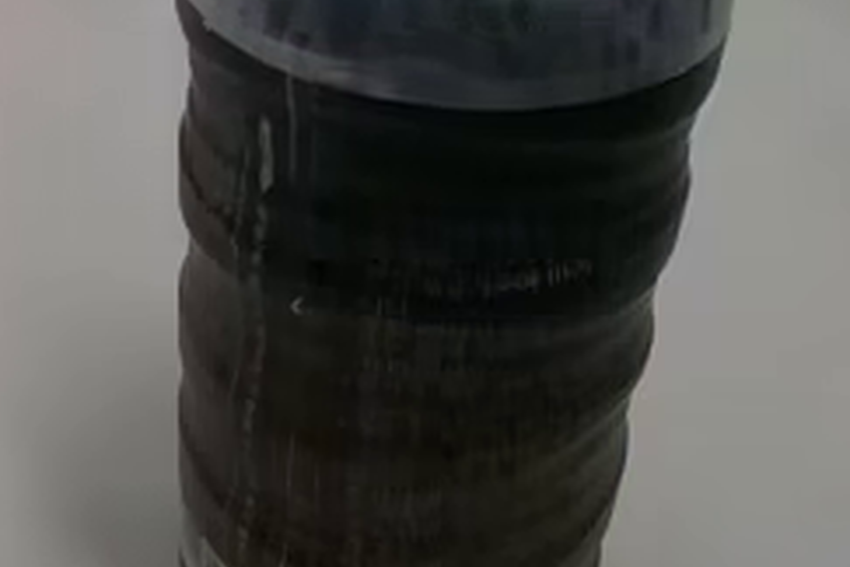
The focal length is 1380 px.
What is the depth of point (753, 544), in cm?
25.8
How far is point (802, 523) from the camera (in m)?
0.263
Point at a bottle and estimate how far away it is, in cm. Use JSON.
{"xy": [456, 15], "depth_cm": 14.5}
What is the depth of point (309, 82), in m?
0.150
